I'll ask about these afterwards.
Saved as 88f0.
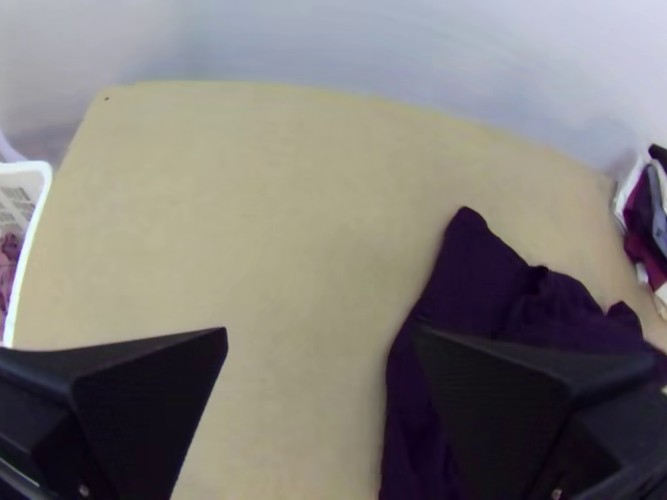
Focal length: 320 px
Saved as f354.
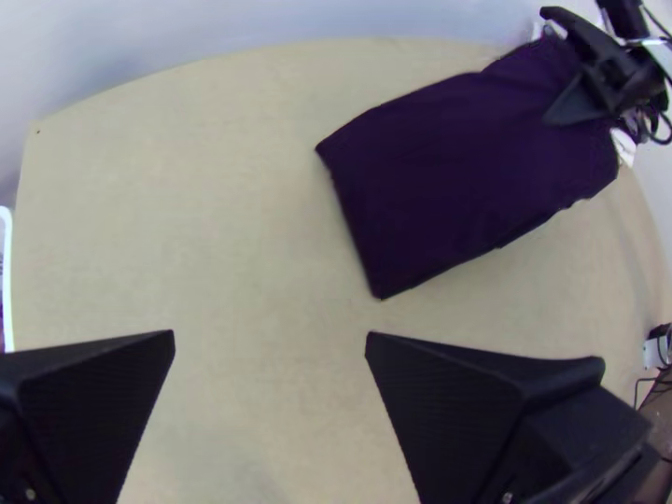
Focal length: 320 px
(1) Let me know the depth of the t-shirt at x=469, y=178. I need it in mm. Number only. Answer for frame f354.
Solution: 346
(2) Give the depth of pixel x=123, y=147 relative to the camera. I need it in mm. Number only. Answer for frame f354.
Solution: 314
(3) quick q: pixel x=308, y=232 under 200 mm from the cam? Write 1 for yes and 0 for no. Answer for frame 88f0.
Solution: 0
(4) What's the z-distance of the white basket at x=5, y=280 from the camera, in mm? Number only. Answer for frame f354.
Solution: 232
